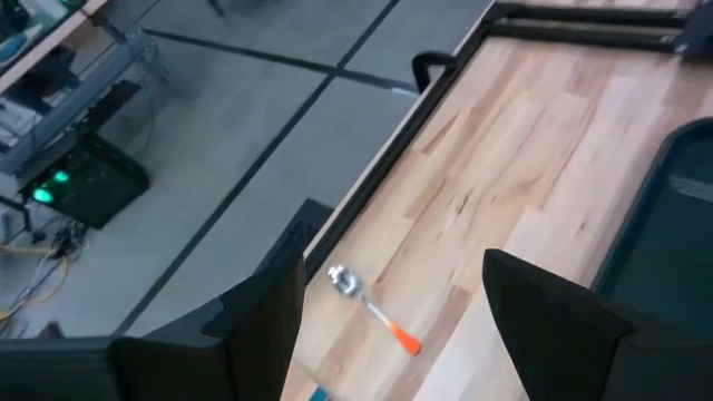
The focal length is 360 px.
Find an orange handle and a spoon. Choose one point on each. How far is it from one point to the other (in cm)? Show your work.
Orange handle: at (412, 344), depth ~ 46.9 cm
Spoon: at (345, 280), depth ~ 54.9 cm
Offset in the image plane ~ 11.3 cm
Depth offset = 54.9 - 46.9 = 8.0 cm
Straight-line distance = sqrt(offset in the image plane**2 + depth offset**2) = sqrt(11.3**2 + 8.0**2) = 13.8 cm
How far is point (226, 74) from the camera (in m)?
2.905
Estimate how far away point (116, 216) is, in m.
2.434
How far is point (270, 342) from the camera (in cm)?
7.8
